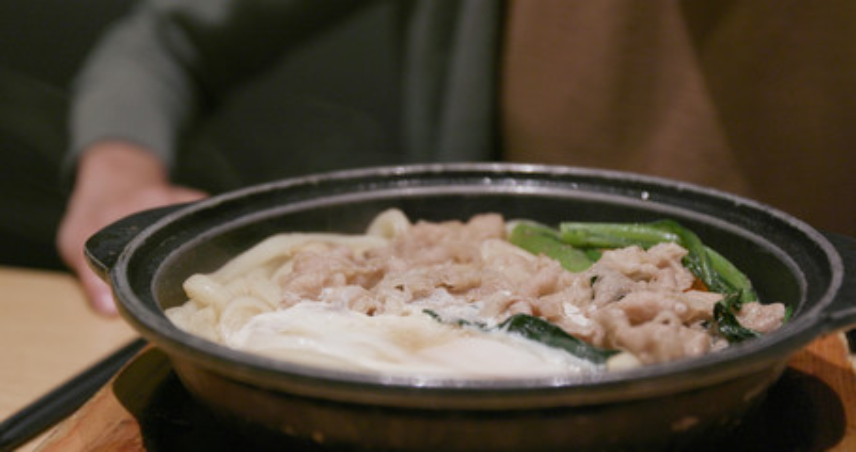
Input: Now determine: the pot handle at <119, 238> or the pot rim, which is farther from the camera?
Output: pot handle
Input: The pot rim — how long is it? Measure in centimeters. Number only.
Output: 18.2
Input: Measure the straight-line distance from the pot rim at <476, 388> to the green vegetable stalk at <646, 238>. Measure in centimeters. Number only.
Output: 16.4
